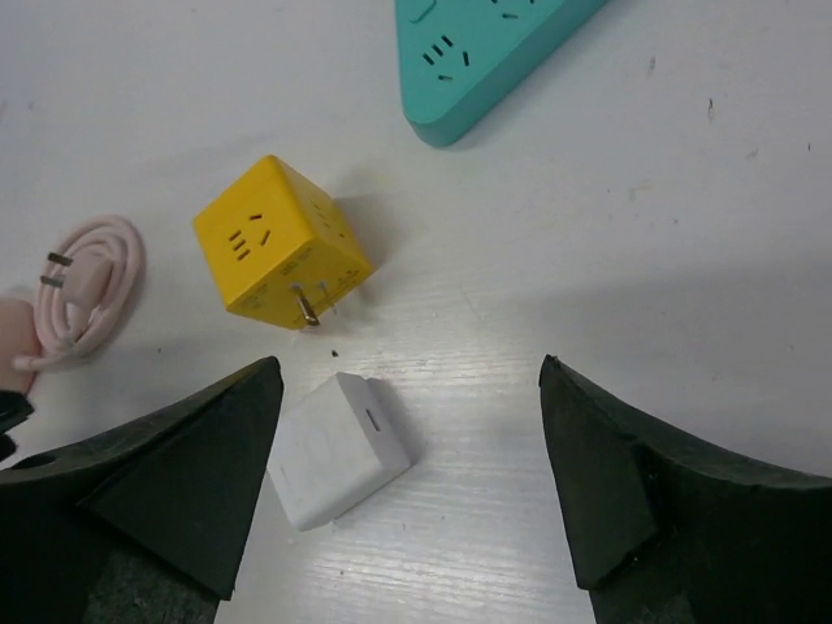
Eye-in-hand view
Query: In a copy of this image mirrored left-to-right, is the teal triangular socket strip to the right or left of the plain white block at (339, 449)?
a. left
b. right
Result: a. left
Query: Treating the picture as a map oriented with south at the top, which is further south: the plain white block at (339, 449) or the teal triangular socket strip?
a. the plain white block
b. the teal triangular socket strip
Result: b. the teal triangular socket strip
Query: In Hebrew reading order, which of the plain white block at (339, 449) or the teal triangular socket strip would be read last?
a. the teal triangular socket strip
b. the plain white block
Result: b. the plain white block
